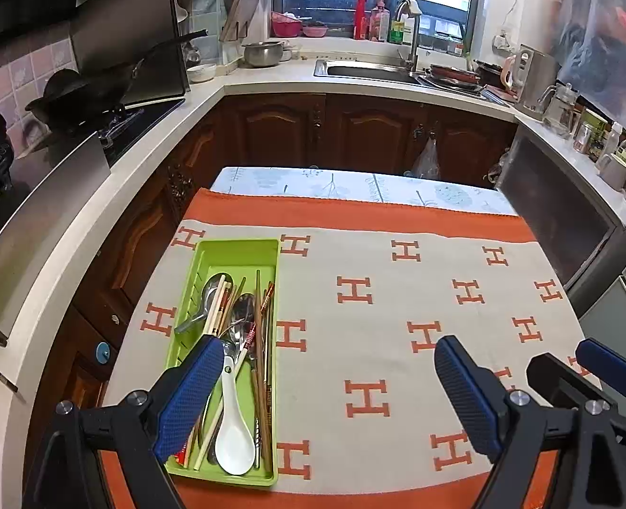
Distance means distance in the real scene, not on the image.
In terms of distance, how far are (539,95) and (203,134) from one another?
1264 millimetres

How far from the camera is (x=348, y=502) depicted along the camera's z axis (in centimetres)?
20.7

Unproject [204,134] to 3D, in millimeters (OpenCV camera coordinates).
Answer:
(-331, -360, 789)

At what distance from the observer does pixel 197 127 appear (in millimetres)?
724

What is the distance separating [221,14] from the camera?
762 millimetres

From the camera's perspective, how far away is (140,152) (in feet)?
1.605

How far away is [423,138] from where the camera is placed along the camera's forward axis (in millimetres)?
957

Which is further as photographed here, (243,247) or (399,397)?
(243,247)

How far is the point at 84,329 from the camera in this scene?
1.095 ft

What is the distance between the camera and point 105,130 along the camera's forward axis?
21.89 inches

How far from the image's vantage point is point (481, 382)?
7.7 cm

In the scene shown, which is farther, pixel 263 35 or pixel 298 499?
pixel 263 35

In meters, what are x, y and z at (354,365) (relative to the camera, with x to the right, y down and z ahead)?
(0.046, 0.127, 0.317)

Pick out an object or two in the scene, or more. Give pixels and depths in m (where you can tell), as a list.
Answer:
- sink (365, 71): 1.049 m
- wok (85, 92)
- white ceramic spoon (233, 435): 0.246 m
- green plastic tray (238, 249): 0.398 m

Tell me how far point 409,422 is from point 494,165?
1124 mm

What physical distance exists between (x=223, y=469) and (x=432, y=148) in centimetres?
109.5

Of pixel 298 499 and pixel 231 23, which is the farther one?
pixel 231 23

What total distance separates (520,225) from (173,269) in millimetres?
654
